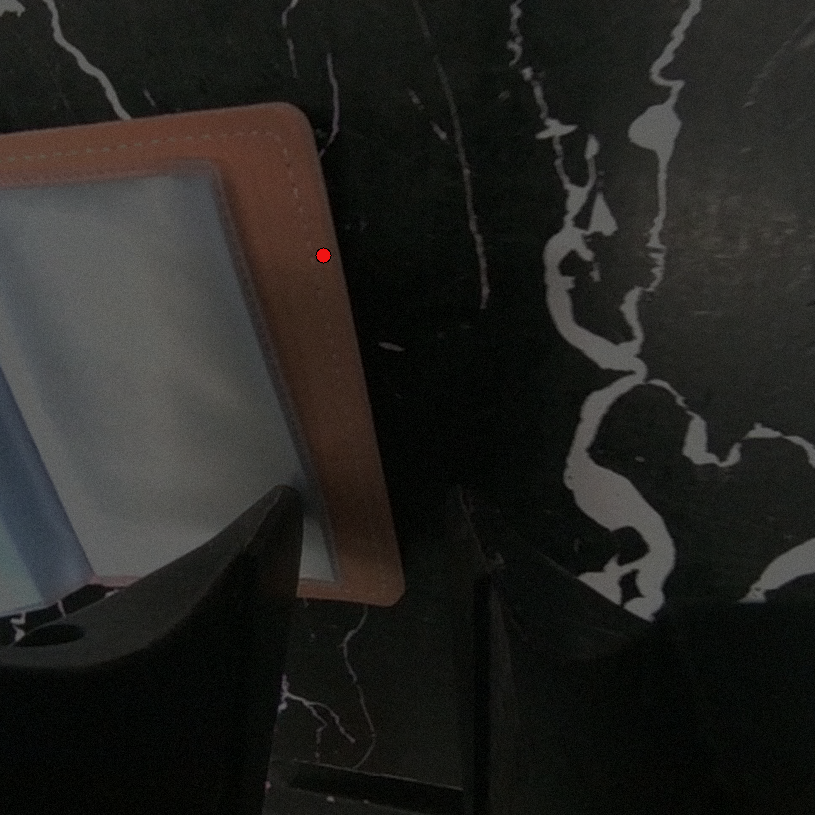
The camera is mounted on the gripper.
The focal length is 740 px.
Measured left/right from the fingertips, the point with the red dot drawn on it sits 6mm to the left.
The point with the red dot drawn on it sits 127mm from the camera.
